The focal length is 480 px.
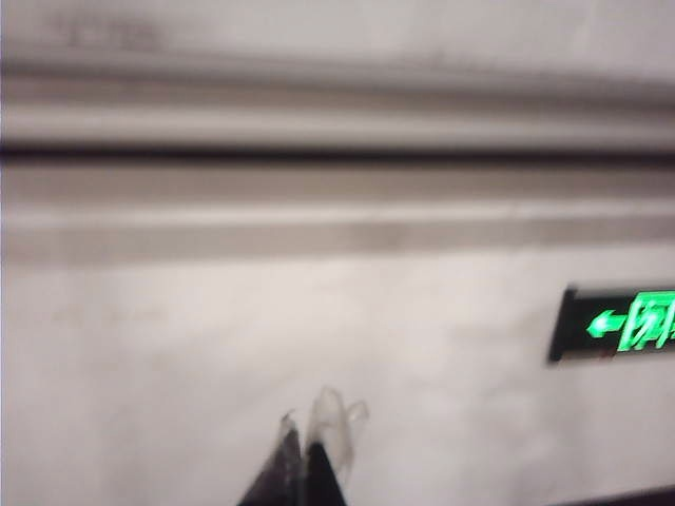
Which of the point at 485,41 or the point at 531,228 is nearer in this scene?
the point at 485,41

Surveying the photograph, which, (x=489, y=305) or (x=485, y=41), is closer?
(x=485, y=41)

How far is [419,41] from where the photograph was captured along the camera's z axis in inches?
13.61

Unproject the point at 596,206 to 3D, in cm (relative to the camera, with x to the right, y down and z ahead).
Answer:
(42.8, -8.3, 82.5)

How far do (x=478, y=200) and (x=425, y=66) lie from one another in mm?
448

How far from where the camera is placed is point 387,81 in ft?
1.15

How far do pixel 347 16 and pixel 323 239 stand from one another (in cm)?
42.3

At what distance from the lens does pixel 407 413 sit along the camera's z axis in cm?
90.1

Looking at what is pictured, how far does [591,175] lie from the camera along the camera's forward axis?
2.629ft

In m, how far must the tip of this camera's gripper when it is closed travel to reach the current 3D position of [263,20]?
0.30

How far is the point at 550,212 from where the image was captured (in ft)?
2.65

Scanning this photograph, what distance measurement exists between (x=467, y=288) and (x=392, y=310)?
13.9cm

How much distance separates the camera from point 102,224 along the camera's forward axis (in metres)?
0.64

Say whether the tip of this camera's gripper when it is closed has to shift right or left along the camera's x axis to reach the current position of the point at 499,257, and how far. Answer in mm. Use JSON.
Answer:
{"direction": "right", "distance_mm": 272}

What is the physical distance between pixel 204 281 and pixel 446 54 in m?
0.49

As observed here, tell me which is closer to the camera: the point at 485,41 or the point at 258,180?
the point at 485,41

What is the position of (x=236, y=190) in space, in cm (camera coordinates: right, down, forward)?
(-15.2, -8.9, 66.5)

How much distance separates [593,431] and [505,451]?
0.21 meters

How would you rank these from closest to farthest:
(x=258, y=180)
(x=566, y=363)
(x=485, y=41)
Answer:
(x=485, y=41)
(x=258, y=180)
(x=566, y=363)

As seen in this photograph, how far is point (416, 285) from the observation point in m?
0.80

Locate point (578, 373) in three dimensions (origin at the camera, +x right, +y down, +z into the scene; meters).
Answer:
(0.465, 0.239, 0.964)

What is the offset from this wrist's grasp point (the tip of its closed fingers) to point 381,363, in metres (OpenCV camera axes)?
(0.071, 0.154, 0.748)

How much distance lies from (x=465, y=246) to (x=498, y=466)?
0.52m

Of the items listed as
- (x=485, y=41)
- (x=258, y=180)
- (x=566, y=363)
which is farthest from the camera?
(x=566, y=363)

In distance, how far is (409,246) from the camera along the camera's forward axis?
0.77 meters

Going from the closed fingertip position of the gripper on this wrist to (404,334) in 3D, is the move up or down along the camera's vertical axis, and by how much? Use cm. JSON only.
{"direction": "down", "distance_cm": 10.2}

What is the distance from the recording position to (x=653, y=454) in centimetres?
112.9
